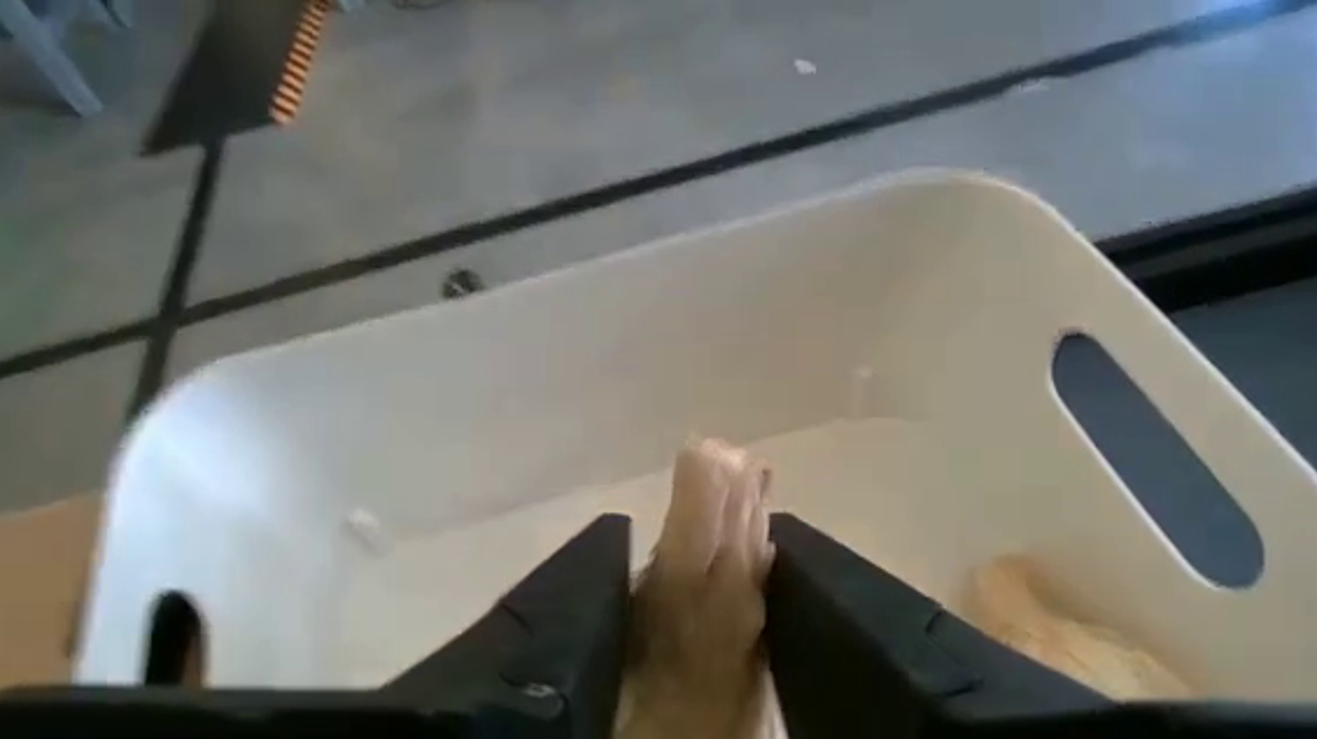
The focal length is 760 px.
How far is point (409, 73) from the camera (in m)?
2.154
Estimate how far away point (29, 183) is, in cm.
225.7
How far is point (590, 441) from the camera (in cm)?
19.9
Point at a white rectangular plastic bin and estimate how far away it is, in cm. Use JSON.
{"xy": [835, 329], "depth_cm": 19.0}
